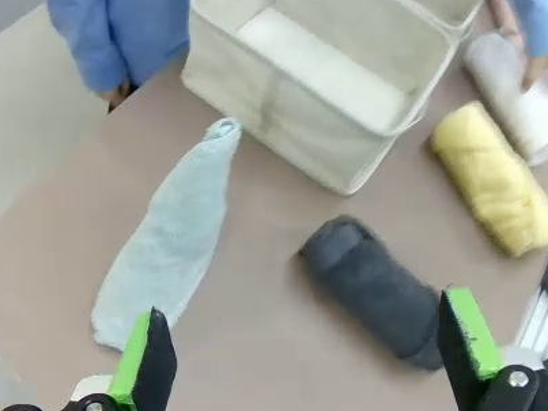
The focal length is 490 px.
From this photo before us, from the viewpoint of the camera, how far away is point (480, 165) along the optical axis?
1.968 ft

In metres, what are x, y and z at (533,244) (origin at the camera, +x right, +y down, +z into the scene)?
(0.329, 0.053, 0.565)

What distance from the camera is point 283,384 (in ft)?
1.670

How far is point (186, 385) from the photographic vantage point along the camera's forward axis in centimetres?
48.9

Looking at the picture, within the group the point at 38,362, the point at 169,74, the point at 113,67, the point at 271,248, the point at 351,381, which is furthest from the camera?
the point at 113,67

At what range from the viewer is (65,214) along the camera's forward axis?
0.529 m

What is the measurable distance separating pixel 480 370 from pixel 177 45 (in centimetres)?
74.9

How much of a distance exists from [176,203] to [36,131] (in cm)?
130.2

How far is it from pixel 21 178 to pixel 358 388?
128.5 centimetres

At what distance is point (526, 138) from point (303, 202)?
36.4 centimetres

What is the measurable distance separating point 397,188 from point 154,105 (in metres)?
0.334

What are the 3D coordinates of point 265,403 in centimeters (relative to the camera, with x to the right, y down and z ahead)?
(-0.7, 21.1, 49.7)

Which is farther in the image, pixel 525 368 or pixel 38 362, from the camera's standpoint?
pixel 38 362

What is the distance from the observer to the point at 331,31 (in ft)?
2.283

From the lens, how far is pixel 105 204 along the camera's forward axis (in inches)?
21.42

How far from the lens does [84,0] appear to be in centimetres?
65.6

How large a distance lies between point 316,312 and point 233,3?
0.411m

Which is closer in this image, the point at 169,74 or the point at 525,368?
the point at 525,368

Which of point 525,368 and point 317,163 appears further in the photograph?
point 317,163

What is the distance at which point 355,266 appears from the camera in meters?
0.498

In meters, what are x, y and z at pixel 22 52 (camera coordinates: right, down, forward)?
(-0.924, -0.553, 1.585)

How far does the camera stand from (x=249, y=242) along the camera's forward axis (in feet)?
1.848

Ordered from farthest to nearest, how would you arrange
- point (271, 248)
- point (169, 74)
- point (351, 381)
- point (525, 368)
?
point (169, 74) → point (271, 248) → point (351, 381) → point (525, 368)
